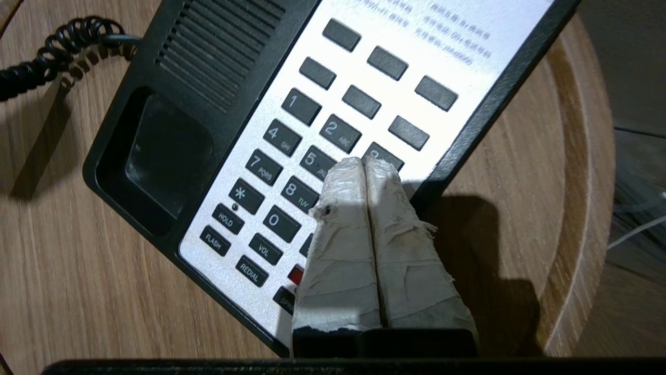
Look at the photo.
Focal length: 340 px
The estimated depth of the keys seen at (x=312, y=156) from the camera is 134 millimeters.
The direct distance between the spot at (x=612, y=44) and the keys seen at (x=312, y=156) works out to 397 millimeters.
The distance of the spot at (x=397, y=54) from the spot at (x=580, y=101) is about 95 millimeters.
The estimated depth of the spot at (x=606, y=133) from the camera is 152 millimeters.
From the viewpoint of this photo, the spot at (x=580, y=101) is 155 millimeters away.
